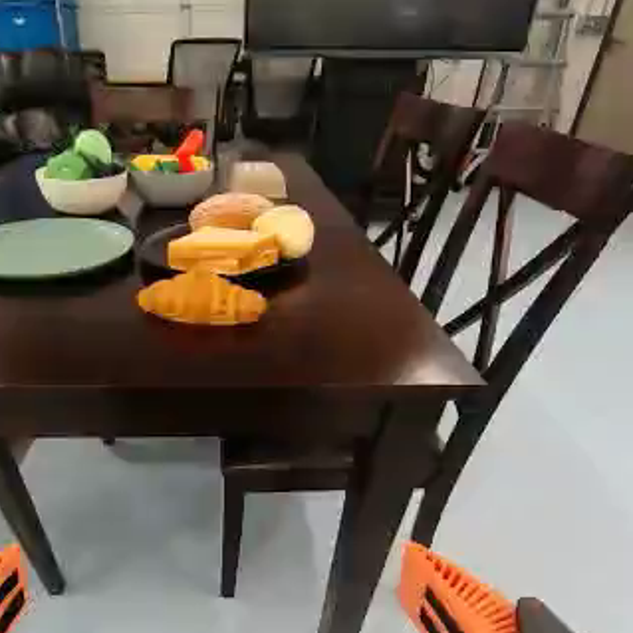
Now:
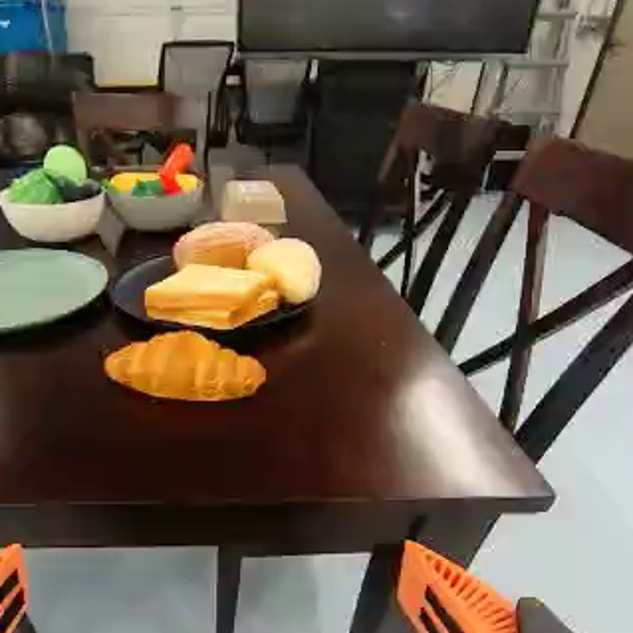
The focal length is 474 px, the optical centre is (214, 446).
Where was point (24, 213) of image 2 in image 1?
[58, 188]
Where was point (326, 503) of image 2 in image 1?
[311, 387]
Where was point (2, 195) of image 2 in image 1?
[39, 172]
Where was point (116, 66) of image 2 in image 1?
[126, 63]
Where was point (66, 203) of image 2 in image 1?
[95, 179]
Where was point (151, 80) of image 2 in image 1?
[161, 76]
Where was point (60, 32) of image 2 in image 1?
[73, 30]
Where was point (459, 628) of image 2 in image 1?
on the gripper
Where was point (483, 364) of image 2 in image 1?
[462, 323]
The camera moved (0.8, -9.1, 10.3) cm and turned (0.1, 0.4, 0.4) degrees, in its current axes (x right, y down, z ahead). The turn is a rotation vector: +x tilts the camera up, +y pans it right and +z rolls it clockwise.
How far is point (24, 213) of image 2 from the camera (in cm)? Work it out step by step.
Match in image 1: (58, 188)
Lens distortion: small
With the camera's turn undone = (58, 188) rotated by (-0.1, -0.4, -0.4) degrees = (53, 190)
Shift in x = 53 − 24 = 29 px
Pixels from centre = 53 − 214 = -161 px
Depth = (focal length × move right − pixels from centre × move ahead) ÷ shift = (474 × 0.8 − (-161) × 10.3) ÷ 29 = (379.2 − (-1658.3)) ÷ 29 = 2037.5 ÷ 29 = 70.3 cm
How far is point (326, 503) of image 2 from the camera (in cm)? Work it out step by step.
Match in image 1: (311, 387)
Lens distortion: small
With the camera's turn undone = (311, 387) rotated by (-0.1, -0.4, -0.4) degrees = (307, 387)
Shift in y = 387 − 503 = -116 px
Pixels from centre = 387 − 446 = -59 px
Depth = (focal length × move down − pixels from centre × move ahead) ÷ shift = (474 × (-9.1) − (-59) × 10.3) ÷ (-116) = (-4313.4 − (-607.7)) ÷ (-116) = -3705.7 ÷ (-116) = 31.9 cm
